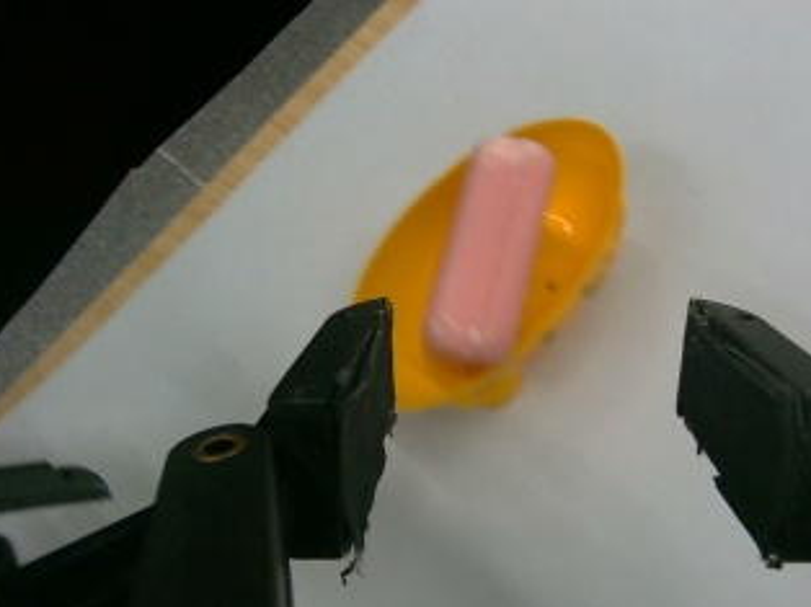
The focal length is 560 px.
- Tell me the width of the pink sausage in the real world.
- about 3.1 cm
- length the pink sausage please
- about 8.1 cm
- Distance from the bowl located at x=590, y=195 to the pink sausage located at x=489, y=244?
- about 5.8 cm
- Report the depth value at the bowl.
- about 22.8 cm
